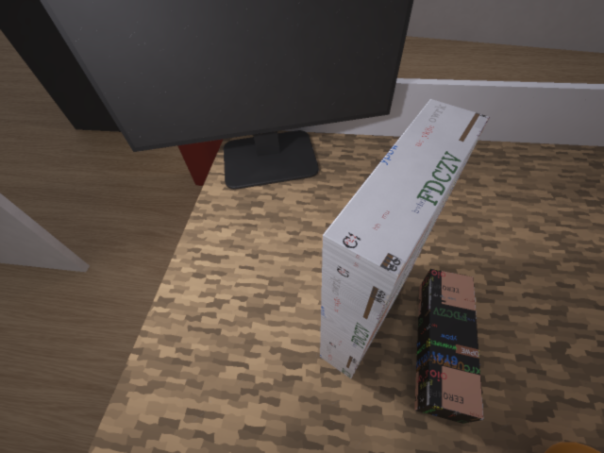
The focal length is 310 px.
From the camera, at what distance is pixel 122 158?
2.03m

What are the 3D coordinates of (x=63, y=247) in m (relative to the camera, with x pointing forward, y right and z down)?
(1.392, -1.074, 0.096)

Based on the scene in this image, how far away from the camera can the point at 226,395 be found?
1.500ft

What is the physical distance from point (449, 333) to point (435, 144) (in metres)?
0.29

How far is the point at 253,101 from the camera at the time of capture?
62.5 centimetres

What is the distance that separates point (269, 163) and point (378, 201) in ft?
1.78

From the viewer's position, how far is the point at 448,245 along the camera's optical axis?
23.33 inches

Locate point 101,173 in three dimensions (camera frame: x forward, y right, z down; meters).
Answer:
(1.954, -1.269, -0.337)

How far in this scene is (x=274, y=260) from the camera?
1.936 feet

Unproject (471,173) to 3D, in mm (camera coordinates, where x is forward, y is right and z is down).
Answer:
(703, 386, -121)

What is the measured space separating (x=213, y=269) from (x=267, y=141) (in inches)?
12.74

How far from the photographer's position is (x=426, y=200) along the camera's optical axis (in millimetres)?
225

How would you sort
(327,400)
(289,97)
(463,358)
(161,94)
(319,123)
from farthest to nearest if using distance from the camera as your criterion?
1. (319,123)
2. (289,97)
3. (161,94)
4. (327,400)
5. (463,358)

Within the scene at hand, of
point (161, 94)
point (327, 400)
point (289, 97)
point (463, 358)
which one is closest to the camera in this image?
point (463, 358)

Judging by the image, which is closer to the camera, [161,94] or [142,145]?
[161,94]

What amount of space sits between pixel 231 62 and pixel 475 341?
0.60 m

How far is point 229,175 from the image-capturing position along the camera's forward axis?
0.72 m

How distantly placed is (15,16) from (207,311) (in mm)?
2150

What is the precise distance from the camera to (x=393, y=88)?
2.158 ft

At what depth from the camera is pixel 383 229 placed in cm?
21.1

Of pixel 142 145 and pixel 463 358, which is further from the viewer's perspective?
pixel 142 145

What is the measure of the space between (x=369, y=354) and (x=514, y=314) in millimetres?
253
